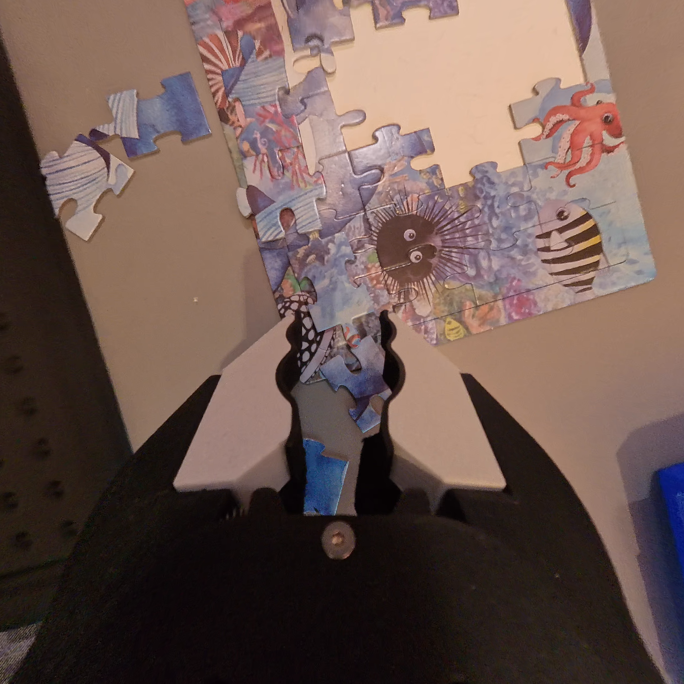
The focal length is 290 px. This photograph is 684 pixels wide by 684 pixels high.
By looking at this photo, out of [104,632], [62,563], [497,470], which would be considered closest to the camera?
[104,632]

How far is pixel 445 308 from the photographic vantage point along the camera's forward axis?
6.50 inches

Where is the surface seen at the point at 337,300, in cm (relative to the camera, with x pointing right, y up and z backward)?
(-0.3, 2.4, -16.3)

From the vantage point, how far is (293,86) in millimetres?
157

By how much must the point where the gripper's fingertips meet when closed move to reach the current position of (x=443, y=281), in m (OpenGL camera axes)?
(0.058, 0.020, -0.012)

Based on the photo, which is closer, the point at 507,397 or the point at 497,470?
the point at 497,470

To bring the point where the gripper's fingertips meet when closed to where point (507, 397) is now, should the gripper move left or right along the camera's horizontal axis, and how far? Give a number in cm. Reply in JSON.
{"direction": "right", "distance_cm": 9.7}

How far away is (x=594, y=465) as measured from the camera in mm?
172

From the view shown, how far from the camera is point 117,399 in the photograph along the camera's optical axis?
0.162 metres

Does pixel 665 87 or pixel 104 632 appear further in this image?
pixel 665 87

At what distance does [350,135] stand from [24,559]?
0.912ft

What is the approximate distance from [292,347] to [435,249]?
0.108m

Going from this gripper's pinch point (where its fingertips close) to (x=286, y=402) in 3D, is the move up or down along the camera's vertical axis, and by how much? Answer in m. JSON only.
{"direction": "down", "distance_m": 0.032}

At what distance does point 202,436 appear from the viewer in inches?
2.82

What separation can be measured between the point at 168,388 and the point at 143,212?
98 mm

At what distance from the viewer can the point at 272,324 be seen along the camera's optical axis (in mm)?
163

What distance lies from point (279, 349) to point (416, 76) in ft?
0.567

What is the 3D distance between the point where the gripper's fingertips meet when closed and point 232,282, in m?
0.066

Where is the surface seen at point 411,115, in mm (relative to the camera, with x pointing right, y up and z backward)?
(39, 126, -160)

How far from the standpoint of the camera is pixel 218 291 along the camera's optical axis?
0.529 ft

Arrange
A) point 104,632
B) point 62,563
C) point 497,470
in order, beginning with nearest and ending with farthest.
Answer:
point 104,632 < point 497,470 < point 62,563

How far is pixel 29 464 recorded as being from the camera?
0.466 feet

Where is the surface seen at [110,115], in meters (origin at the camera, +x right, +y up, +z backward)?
(-0.125, 0.123, -0.155)

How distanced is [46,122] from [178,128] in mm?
70

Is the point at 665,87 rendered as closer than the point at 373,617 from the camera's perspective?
No

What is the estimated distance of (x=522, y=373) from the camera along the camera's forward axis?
0.168 m

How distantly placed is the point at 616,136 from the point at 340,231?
0.167 m
